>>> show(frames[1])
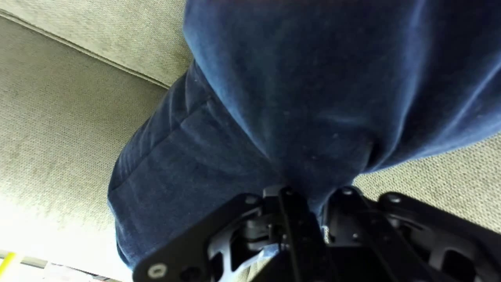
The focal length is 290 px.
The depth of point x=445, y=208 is 0.29 m.
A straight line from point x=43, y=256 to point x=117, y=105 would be 0.27 m long.
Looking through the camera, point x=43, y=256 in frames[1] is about 0.45 m away.
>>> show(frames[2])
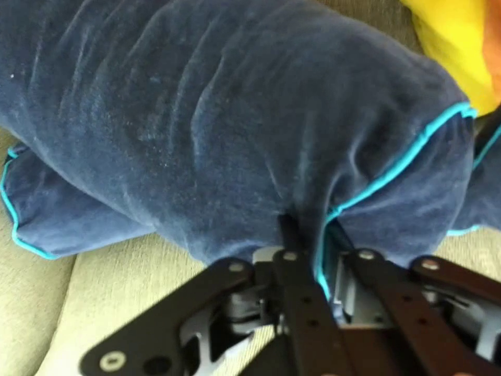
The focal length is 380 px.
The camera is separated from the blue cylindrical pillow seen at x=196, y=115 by 0.18 m.
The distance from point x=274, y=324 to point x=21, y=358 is 0.50 m.
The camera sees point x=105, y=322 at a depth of 0.45 m.
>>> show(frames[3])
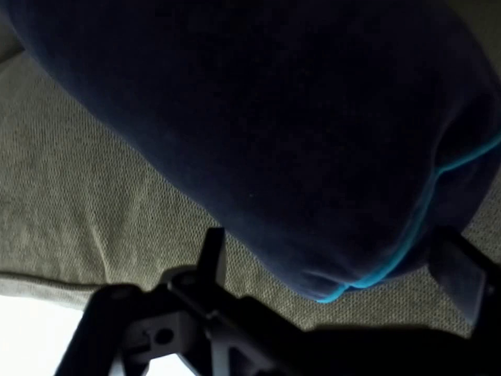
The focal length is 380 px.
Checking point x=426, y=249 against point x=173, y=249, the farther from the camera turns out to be point x=173, y=249.
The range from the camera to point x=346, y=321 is 0.32 m.
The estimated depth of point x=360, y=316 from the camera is 0.31 m.
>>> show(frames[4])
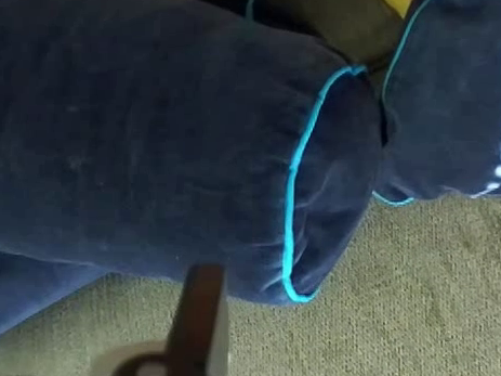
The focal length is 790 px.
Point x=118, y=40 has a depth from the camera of 0.46 m.
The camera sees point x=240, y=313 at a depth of 0.66 m.
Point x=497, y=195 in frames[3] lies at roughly 0.31 m from the camera.
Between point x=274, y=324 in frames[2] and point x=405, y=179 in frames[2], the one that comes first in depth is point x=274, y=324 in frames[2].
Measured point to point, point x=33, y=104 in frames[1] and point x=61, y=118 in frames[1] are 0.04 m apart.
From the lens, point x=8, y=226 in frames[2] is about 0.47 m away.
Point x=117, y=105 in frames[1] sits 0.51 m from the camera.
